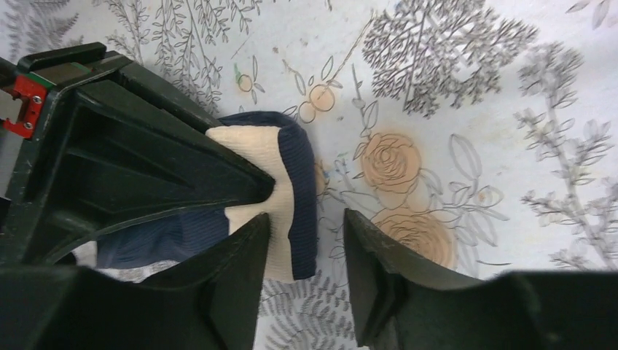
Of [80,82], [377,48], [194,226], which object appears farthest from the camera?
[194,226]

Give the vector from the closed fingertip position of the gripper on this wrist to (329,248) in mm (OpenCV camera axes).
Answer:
(12, 18, 14)

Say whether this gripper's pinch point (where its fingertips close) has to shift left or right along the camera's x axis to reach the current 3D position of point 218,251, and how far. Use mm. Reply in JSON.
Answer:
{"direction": "left", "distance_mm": 24}

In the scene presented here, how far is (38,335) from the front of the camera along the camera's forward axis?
29mm

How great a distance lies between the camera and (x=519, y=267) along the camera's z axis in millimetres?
129

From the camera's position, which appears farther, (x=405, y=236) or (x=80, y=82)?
(x=405, y=236)

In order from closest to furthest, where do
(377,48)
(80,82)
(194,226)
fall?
(80,82)
(377,48)
(194,226)

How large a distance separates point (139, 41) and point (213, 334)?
17.7cm

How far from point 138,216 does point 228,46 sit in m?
0.09

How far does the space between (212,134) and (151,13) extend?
91mm

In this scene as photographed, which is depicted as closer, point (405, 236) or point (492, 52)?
point (492, 52)

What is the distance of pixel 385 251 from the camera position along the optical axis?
90mm

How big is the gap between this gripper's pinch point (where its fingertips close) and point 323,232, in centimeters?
1.8

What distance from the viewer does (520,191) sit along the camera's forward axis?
0.12 metres

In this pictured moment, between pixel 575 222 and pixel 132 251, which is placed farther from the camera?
pixel 132 251

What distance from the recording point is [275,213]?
0.14 metres

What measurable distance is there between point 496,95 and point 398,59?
1.57 inches

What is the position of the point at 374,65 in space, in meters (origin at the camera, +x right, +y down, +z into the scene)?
(0.027, -0.048, 0.132)

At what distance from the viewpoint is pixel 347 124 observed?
0.468 ft

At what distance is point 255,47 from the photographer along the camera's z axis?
151mm

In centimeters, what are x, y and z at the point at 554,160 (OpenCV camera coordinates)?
(9.1, -0.7, 11.5)

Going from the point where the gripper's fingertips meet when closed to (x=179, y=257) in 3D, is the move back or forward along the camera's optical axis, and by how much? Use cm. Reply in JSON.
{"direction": "forward", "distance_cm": 3.3}

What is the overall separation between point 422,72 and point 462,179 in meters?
0.05

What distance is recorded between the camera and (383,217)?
147 millimetres

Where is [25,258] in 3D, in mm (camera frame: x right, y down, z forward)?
(-119, 33, 130)

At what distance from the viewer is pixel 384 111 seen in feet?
0.44

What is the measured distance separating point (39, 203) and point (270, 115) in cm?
9.7
